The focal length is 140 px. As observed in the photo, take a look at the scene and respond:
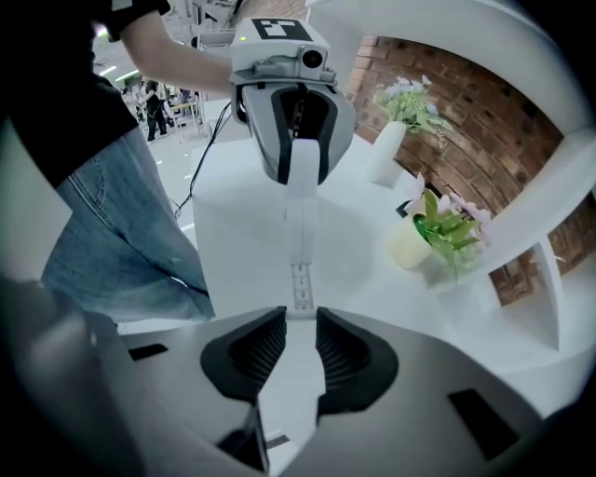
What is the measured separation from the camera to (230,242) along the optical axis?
0.231 meters

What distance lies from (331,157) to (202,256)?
23.8 cm

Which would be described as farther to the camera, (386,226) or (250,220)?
(386,226)

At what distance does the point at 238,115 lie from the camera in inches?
4.41

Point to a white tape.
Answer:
[301, 233]

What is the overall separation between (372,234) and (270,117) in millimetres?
300

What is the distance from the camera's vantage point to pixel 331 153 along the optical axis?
0.084 meters

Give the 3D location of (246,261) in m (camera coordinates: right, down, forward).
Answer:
(-0.088, 0.037, 0.219)

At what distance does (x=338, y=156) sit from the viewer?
0.086 metres

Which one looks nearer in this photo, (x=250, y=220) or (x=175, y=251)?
(x=250, y=220)

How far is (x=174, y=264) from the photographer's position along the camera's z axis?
0.399 metres

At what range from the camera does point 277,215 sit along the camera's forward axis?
0.281 m

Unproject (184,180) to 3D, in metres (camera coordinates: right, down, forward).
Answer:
(-1.529, -0.776, 1.473)

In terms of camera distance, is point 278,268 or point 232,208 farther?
point 232,208

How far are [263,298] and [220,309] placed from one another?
64 mm

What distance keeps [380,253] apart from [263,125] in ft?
0.977

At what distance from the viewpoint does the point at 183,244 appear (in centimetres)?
41.2

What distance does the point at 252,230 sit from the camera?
252mm
